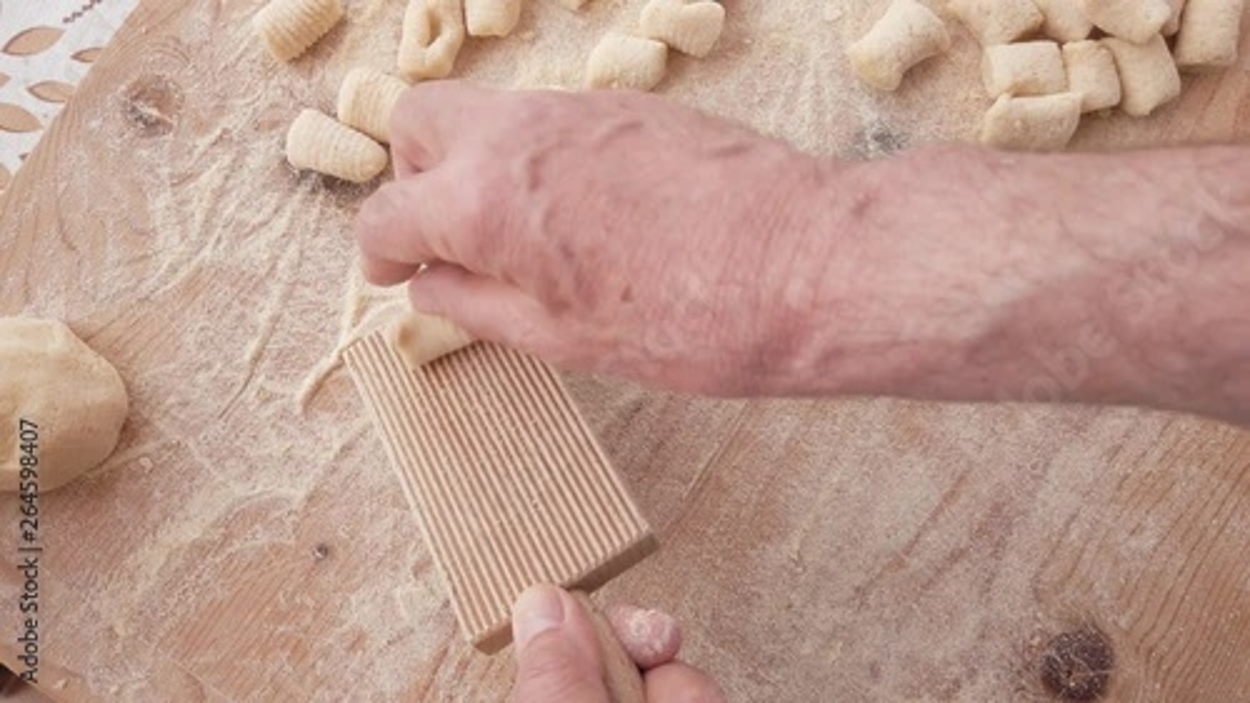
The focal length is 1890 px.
Q: Calculate the distance from the dough piece at (1031, 123) to the surface at (651, 298). Measure in m.
A: They're about 0.162 m apart.
Q: Can you tell if the surface at (328, 268) is more than 0.2 m away from the camera?
A: yes
Q: Compute the depth of the dough piece at (1031, 123) in camera coordinates. Measure in m.
A: 0.497 m from the camera.
Q: Need to know the nearer one: the surface at (838, 431) or the surface at (651, 298).
A: It's the surface at (651, 298).
